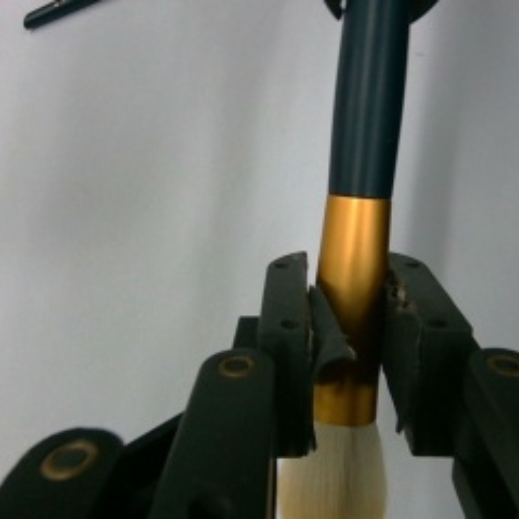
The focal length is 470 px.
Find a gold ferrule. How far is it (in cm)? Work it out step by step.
Location: (357, 217)
Endpoints: (340, 425), (357, 200)
Size in pixels = sqrt((357 - 340)^2 + (425 - 200)^2) = 226 px
True size: about 4.4 cm
Depth = focal length * true size / size in pixels = 470 * 4.4 / 226 = 9.2 cm
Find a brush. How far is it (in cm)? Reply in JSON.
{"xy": [331, 481], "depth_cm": 9.1}
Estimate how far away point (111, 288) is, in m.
0.177
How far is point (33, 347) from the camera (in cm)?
17.6
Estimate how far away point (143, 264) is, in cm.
17.7
